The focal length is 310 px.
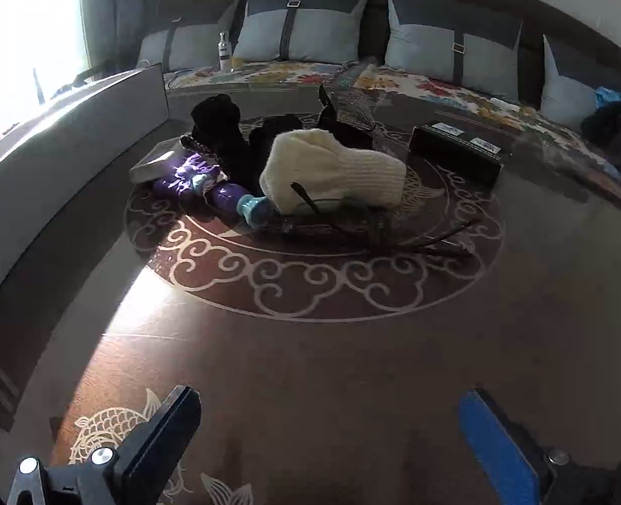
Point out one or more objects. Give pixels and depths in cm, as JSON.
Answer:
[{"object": "black case", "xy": [456, 150], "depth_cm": 27.8}, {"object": "small bottle", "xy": [223, 52], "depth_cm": 97.5}]

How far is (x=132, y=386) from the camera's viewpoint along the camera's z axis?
0.438 ft

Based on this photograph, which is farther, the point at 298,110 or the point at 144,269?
the point at 298,110

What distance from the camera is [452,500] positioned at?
92 mm

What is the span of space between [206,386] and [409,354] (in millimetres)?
105

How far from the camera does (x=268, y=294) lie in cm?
17.7

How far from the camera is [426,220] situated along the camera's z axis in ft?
0.747

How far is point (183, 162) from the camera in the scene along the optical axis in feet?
0.864

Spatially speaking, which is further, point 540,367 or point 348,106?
point 348,106

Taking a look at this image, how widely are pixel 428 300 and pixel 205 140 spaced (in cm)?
20.6

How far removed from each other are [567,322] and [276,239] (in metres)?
0.217

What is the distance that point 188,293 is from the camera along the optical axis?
17.8 centimetres

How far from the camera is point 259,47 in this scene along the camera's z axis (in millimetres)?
1097

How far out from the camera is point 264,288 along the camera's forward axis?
18.0 cm

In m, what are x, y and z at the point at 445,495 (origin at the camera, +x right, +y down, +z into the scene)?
(0.059, 0.105, 0.095)

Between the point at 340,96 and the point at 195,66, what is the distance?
1.355 meters

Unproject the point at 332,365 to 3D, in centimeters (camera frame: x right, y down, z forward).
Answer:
(1.1, 5.5, 14.5)

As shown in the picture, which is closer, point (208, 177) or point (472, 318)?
point (472, 318)
